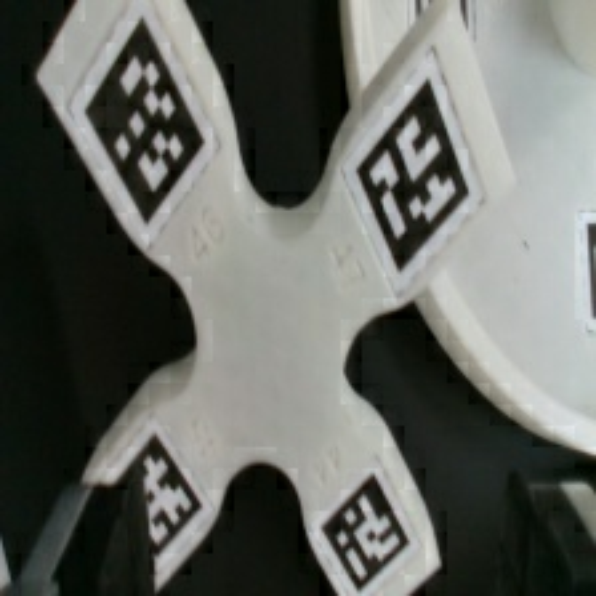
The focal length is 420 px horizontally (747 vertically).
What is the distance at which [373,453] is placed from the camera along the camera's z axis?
0.12 meters

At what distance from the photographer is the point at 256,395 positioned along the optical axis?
120 millimetres

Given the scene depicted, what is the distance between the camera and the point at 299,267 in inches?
4.32

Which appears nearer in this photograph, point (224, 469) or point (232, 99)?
point (224, 469)

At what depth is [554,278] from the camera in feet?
0.52

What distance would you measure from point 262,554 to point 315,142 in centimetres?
8.7

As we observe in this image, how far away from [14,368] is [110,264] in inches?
1.50

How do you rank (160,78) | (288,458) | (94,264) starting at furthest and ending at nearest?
1. (94,264)
2. (288,458)
3. (160,78)

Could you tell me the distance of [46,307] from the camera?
0.15 meters

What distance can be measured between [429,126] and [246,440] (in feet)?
0.23

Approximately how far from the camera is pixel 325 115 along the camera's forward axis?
0.525 ft

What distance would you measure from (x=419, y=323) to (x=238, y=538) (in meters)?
0.08

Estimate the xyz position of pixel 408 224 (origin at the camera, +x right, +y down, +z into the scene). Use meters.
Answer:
(0.027, -0.010, 0.106)

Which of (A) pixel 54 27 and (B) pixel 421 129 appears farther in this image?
(A) pixel 54 27

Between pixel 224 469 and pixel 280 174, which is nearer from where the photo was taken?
pixel 224 469

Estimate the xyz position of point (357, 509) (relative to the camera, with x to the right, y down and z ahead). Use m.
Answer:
(0.017, 0.038, 0.130)

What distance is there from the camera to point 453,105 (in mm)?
99

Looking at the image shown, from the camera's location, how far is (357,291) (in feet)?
0.36

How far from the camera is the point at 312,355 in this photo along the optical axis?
0.12 meters

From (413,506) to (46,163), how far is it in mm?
144

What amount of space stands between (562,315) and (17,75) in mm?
208

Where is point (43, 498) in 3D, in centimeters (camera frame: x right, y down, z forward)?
(-8.9, 4.0, 14.6)

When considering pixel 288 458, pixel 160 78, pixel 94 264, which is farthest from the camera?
pixel 94 264
